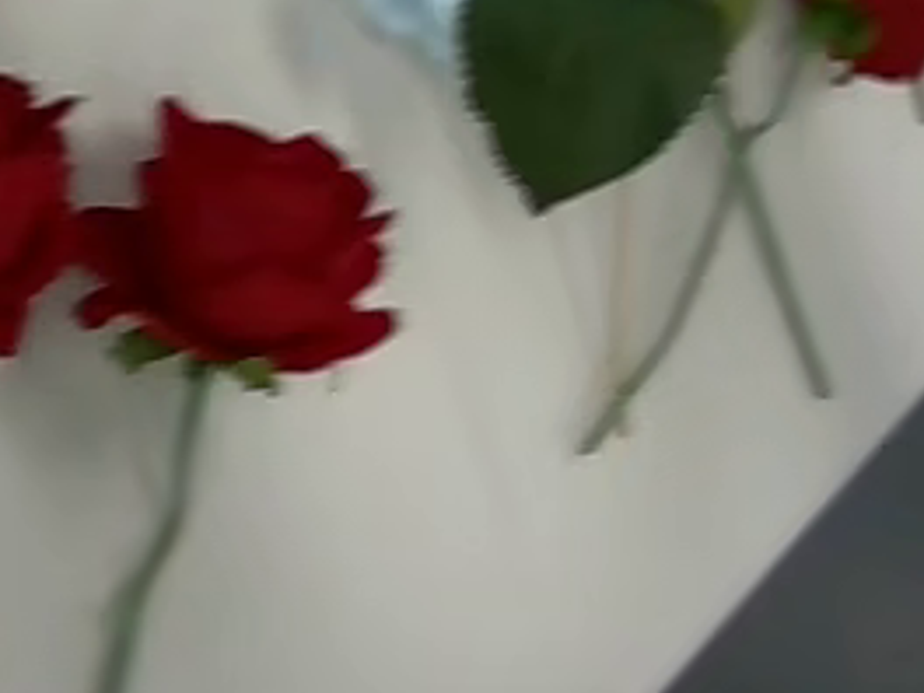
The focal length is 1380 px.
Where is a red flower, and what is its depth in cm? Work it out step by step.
Pixel: (218, 246)
Edges: (103, 210), (374, 279)
Span in the image = √((374 − 103)² + (279 − 210)²) = 280 px
Real span ≈ 8.2 cm
Distance = focal length × real span / span in the image = 1380 × 8.2 / 280 = 40.4 cm
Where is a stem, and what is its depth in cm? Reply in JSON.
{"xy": [117, 649], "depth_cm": 41.0}
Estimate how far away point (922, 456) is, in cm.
222.1
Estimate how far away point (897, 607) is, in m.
2.152
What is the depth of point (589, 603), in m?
0.552
